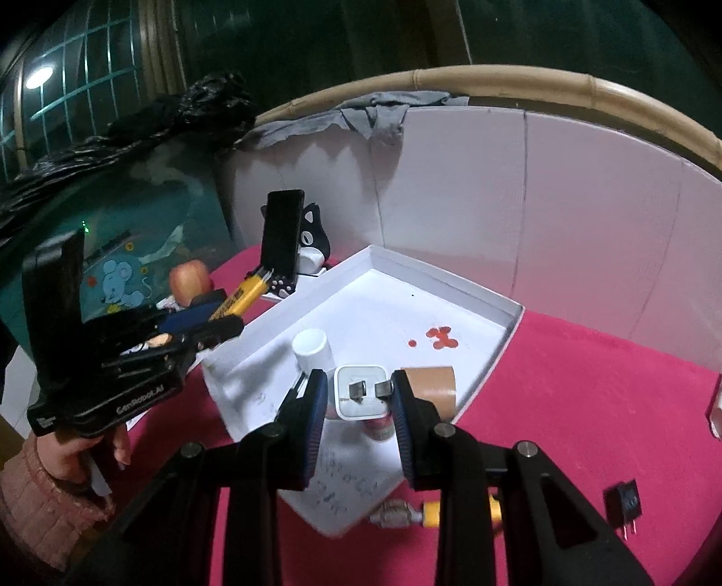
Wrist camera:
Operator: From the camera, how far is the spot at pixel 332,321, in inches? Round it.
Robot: Close to 15 in.
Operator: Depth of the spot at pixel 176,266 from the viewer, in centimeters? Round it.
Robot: That's 47 cm.
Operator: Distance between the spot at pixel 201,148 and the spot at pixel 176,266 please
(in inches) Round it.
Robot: About 10 in, straight-line.
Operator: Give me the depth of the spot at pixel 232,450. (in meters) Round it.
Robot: I'd say 0.07 m.
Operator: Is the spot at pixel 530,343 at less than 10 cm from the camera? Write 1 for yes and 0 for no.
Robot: 0
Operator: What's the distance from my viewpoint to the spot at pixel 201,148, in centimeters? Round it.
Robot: Depth: 44 cm.
